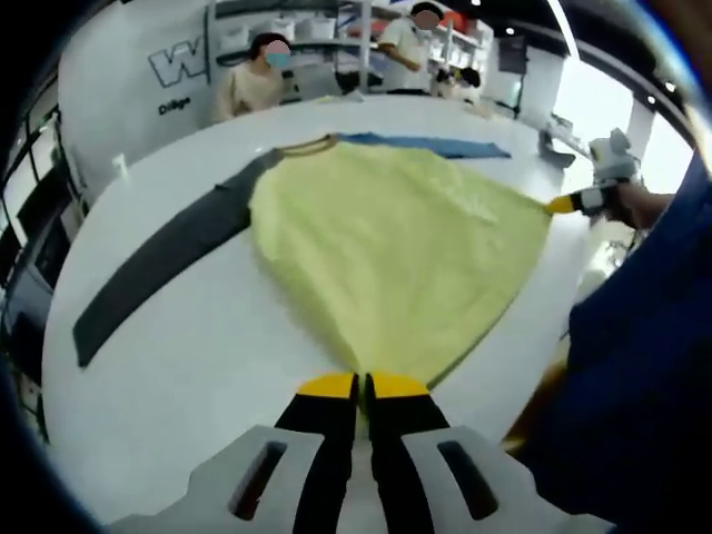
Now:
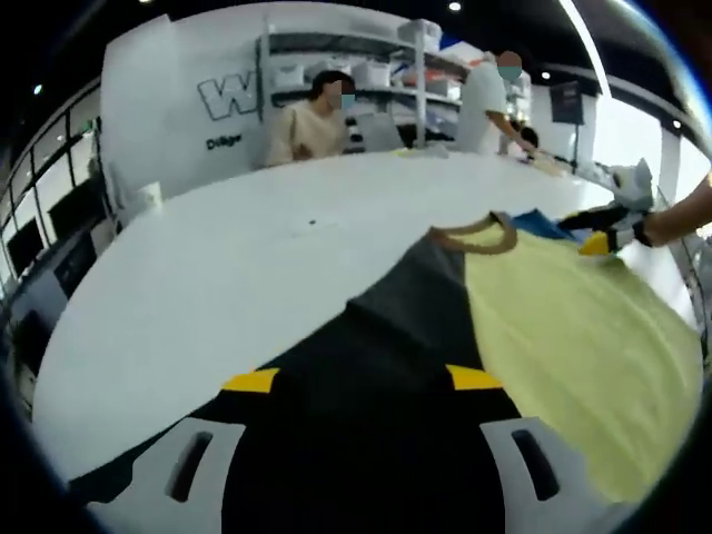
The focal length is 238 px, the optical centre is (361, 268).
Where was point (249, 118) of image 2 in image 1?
[198, 80]
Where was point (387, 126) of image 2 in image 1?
[327, 75]
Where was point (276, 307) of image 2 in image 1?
[189, 199]
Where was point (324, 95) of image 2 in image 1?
[261, 55]
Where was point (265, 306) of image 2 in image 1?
[184, 200]
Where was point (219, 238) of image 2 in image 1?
[168, 179]
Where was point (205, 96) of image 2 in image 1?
[156, 66]
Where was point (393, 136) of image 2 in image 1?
[331, 84]
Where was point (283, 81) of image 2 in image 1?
[228, 44]
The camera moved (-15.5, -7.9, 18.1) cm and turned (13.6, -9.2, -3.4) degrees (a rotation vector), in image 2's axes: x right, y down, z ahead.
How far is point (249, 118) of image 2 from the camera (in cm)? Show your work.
In image 1: (198, 80)
Lens distortion: too large to triangulate
Depth by eye ≈ 181.0 cm
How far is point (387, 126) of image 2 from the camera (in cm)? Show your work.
In image 1: (327, 75)
Lens distortion: too large to triangulate
Depth by eye ≈ 165.1 cm
